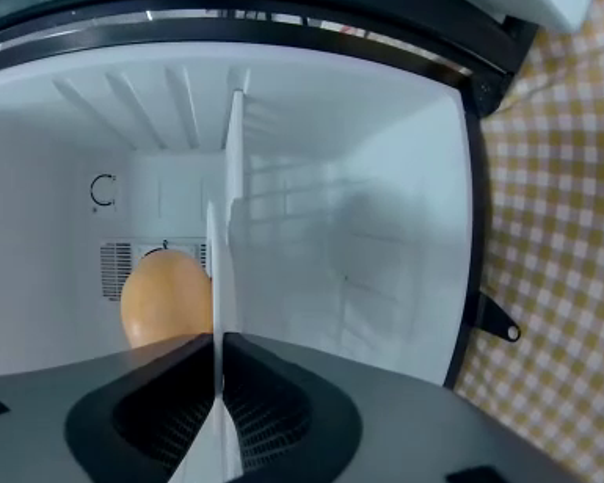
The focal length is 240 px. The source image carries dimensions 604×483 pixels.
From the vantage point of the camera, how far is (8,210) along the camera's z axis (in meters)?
0.111

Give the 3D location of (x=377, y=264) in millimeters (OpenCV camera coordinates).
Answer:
(86, 26, 281)

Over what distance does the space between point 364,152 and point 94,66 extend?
28.5cm

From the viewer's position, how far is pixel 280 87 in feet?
0.485

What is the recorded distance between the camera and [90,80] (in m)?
0.090

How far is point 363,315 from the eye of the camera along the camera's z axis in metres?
0.304

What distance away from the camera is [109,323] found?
0.266m

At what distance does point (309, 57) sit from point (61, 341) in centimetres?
39.7

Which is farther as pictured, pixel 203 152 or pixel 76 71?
pixel 203 152

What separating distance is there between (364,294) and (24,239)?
395mm

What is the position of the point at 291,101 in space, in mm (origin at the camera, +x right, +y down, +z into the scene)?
(-3, -110, 171)

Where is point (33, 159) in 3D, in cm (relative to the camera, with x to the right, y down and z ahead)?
(-27.1, -8.3, 13.3)

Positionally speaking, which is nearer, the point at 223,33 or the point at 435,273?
the point at 223,33

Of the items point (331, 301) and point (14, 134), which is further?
point (331, 301)

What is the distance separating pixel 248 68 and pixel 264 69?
0.010m

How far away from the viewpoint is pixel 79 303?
0.775 feet

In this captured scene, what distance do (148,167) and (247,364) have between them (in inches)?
11.63

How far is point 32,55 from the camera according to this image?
55 mm

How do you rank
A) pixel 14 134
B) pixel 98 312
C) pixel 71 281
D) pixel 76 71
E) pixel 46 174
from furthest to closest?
1. pixel 98 312
2. pixel 71 281
3. pixel 46 174
4. pixel 14 134
5. pixel 76 71

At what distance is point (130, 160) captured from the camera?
0.253 metres

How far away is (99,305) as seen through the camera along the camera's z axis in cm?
25.8

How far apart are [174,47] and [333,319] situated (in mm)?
371

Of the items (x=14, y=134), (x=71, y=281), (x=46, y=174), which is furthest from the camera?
(x=71, y=281)
